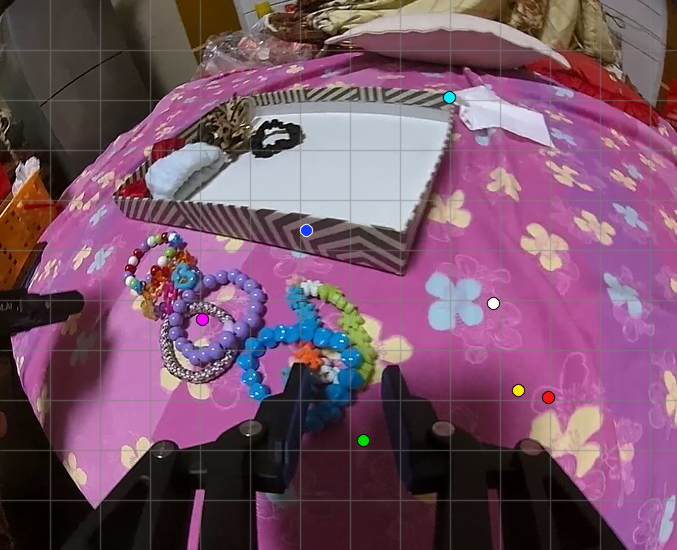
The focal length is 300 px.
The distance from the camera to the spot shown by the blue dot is 17.1 cm.
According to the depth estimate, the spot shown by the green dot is 12.1 cm from the camera.
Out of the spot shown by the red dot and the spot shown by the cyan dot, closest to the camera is the spot shown by the red dot.
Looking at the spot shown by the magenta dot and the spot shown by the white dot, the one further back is the spot shown by the magenta dot.
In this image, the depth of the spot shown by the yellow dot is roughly 11.9 cm.
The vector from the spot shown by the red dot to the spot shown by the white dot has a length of 6.2 cm.
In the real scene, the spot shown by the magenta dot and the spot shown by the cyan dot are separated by 31.4 cm, point to point.
